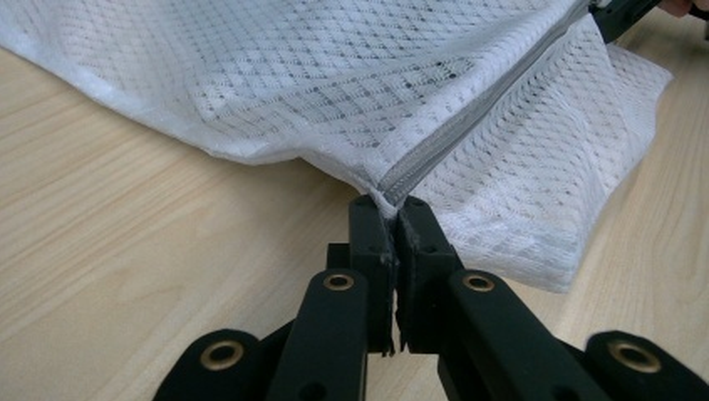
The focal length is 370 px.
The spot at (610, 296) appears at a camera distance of 6.3 in.
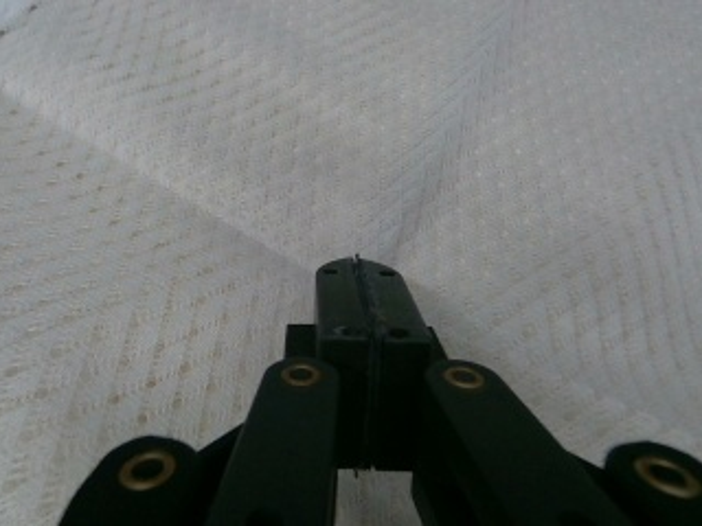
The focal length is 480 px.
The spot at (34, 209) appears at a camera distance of 5.6 in.
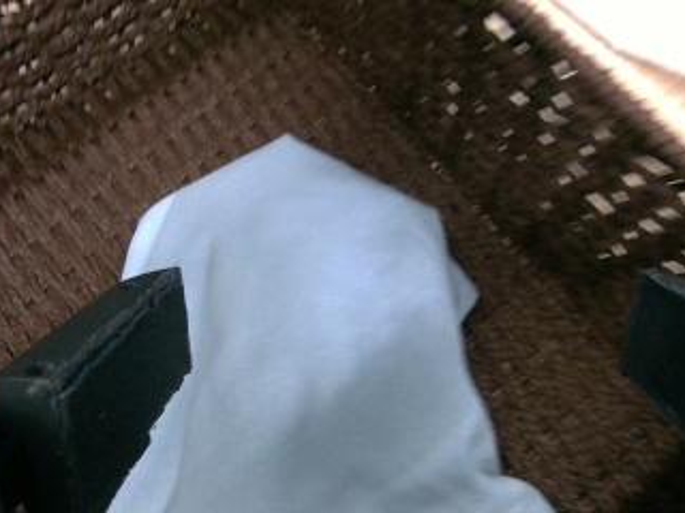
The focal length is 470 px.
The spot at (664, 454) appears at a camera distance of 7.6 in.
